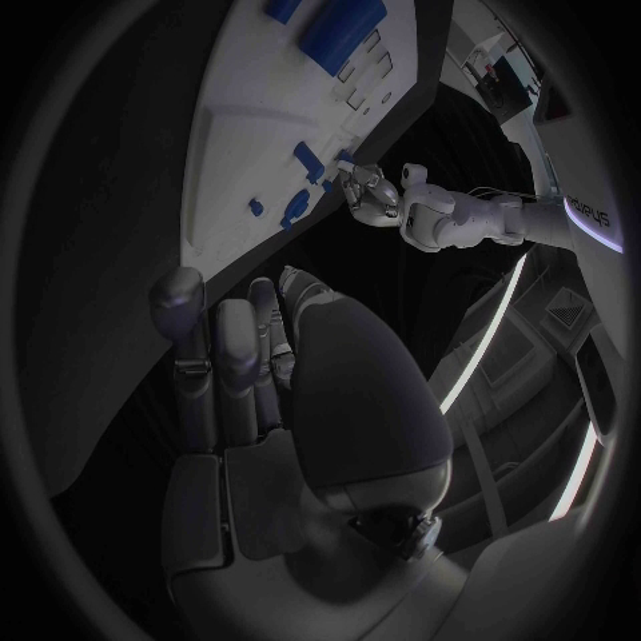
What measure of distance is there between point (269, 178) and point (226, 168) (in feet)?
0.217

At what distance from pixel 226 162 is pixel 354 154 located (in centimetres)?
35.9

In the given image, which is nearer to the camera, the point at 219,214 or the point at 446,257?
the point at 219,214

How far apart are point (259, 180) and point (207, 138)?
0.281 feet

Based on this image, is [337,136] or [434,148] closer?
[337,136]

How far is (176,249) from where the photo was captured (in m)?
0.156

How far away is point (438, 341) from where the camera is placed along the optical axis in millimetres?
1068

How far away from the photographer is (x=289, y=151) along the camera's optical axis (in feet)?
0.521

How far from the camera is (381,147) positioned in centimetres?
45.7

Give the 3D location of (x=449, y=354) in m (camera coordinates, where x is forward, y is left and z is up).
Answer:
(2.044, -1.822, -0.379)

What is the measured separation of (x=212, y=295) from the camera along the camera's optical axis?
326 mm

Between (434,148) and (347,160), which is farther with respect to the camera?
(434,148)

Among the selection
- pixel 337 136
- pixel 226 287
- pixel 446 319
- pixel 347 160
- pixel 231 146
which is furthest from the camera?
pixel 446 319

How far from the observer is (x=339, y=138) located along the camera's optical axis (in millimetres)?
225

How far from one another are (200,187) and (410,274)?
1.031 metres

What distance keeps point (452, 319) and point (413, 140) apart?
95.1 centimetres

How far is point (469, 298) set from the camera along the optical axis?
1.023m

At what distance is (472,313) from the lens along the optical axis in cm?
213.5

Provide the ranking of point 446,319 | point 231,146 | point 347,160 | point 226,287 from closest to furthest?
point 231,146 → point 347,160 → point 226,287 → point 446,319

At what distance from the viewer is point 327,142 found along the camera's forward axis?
22.0 centimetres

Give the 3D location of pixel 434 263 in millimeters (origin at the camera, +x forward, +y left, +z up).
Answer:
(917, -708, 268)

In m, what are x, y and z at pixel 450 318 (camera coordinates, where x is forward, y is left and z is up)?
(1.039, -0.931, 0.008)

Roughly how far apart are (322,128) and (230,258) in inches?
8.31
